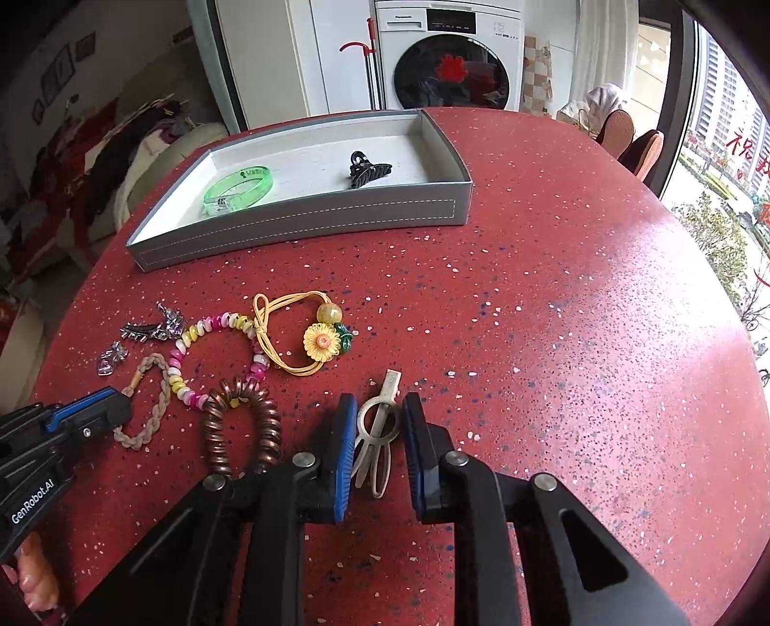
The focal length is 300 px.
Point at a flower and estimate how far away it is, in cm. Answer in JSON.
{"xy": [322, 340], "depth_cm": 14.1}
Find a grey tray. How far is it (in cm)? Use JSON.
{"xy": [311, 199], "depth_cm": 17.4}
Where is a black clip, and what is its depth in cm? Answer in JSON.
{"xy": [365, 172], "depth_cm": 22.2}
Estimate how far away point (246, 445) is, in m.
0.125
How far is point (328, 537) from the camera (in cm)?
10.0
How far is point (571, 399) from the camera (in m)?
0.122
